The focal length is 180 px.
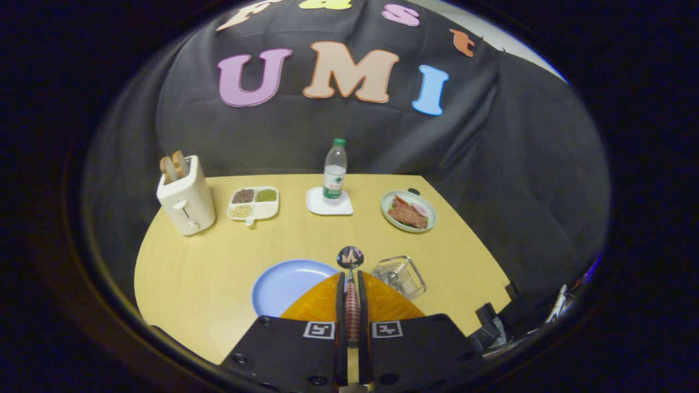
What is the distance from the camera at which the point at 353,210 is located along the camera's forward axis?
0.56m

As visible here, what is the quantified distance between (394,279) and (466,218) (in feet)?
2.75

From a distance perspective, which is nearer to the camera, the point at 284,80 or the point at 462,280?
the point at 462,280

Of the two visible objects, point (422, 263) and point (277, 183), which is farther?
point (277, 183)

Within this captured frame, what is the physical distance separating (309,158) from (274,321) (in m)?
0.75

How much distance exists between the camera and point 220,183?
54.8 centimetres

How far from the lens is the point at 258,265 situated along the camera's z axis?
34.0cm

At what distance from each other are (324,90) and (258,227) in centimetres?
59.3

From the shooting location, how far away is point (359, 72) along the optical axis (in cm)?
50.8

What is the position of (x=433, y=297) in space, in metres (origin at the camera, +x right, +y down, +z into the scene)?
(0.188, 0.252, 0.336)

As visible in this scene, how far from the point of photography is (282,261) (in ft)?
1.20

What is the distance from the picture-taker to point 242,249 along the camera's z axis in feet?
1.19

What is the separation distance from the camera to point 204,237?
1.149 ft

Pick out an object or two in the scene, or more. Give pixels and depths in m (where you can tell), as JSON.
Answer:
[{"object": "white toaster", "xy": [185, 202]}, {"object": "divided snack tray", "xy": [254, 203], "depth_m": 0.472}, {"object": "water bottle", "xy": [334, 171]}, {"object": "spoon", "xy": [350, 257]}, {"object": "yellow table", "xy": [196, 273]}, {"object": "blue plate", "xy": [284, 284], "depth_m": 0.312}]

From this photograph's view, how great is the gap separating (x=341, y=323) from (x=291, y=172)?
2.553 ft

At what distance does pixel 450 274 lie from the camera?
1.303 feet

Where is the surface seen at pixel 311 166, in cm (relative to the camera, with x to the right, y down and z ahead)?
(-18.7, -19.3, 76.4)

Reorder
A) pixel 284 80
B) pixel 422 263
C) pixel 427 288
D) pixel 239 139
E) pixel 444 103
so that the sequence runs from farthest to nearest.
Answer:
pixel 444 103
pixel 239 139
pixel 284 80
pixel 422 263
pixel 427 288
